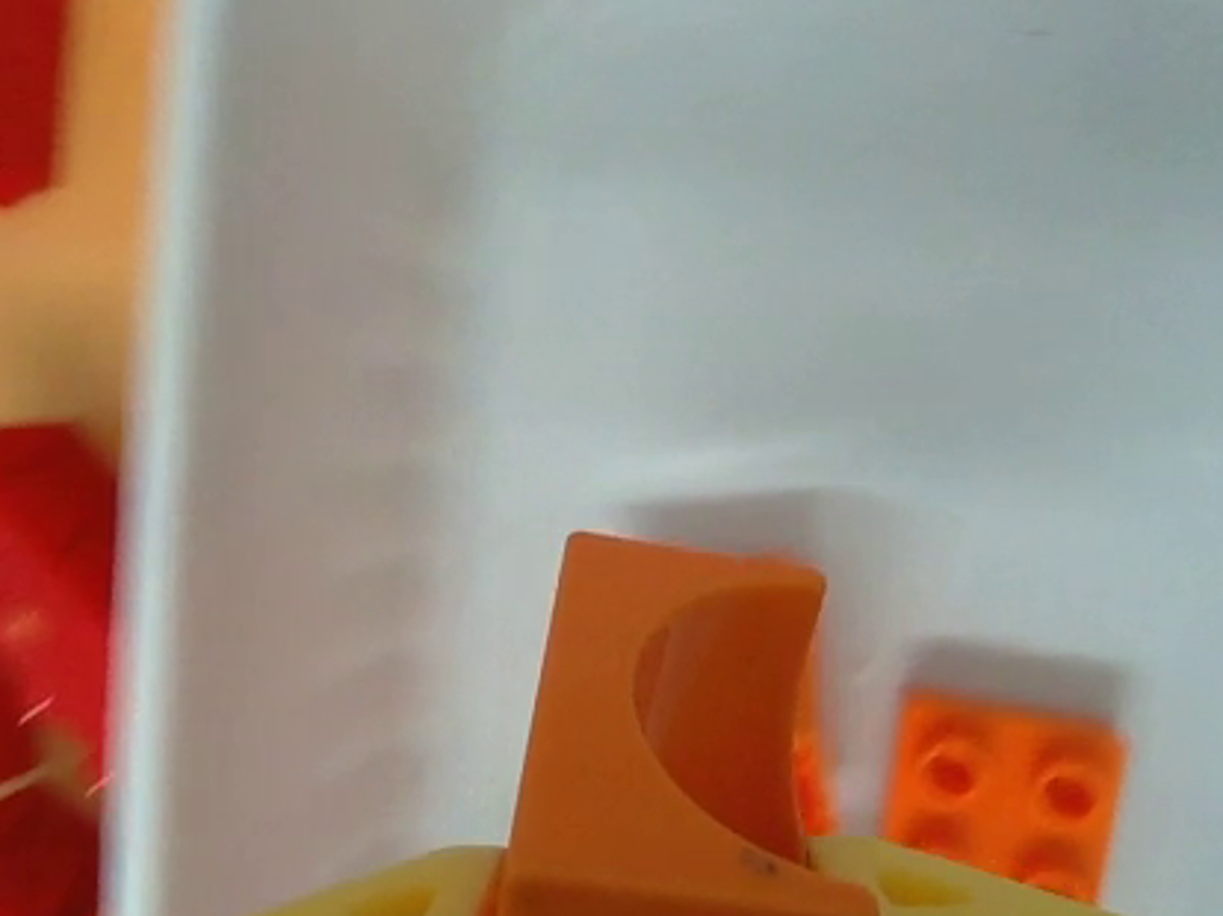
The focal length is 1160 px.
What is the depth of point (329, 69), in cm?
14.3
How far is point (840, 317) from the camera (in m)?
0.174
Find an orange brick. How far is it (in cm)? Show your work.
Position in the image: (1005, 790)
Edge pixels: (894, 771), (1114, 815)
Size in the image = sqrt((1114 - 894)**2 + (815 - 771)**2) = 224 px
Physical size ~ 3.0 cm
Depth = focal length * physical size / size in the image = 1160 * 3.0 / 224 = 15.5 cm
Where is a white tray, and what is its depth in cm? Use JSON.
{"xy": [1017, 175], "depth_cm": 16.7}
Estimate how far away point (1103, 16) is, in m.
0.163
